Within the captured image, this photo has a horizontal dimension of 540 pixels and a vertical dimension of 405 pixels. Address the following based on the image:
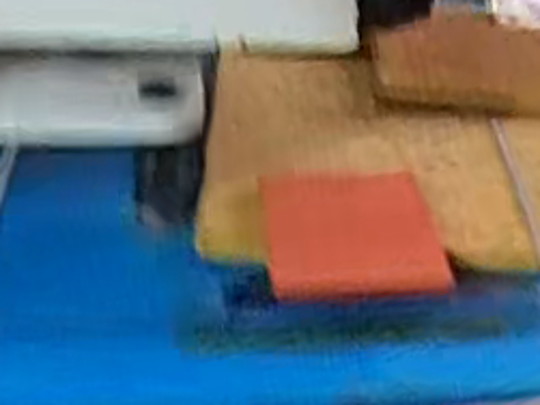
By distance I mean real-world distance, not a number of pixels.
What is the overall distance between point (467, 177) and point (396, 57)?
3.23 inches

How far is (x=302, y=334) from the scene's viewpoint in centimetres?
52.8

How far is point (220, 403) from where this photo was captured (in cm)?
50.6

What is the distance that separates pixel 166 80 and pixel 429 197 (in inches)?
5.42

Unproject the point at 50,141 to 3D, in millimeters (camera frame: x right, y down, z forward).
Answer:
(-91, -26, 549)

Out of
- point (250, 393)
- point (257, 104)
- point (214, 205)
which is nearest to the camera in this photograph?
point (250, 393)

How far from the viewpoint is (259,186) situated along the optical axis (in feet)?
2.02

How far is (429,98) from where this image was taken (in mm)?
684

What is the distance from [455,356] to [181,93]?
0.17m

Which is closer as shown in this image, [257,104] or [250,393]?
[250,393]

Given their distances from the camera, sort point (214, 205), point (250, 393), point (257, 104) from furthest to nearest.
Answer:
1. point (257, 104)
2. point (214, 205)
3. point (250, 393)

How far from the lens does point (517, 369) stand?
20.48 inches

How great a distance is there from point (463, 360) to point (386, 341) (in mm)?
33

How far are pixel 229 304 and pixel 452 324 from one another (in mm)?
96

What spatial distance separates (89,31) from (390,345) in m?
0.26

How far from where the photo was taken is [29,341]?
20.66 inches

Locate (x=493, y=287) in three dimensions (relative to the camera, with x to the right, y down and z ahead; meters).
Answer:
(0.099, 0.038, 0.554)

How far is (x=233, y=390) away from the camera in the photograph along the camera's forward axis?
509 mm

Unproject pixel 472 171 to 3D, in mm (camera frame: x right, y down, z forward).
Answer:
(102, -16, 634)

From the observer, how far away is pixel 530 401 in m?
0.51

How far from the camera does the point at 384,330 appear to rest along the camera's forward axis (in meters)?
0.53

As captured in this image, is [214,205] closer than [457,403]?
No
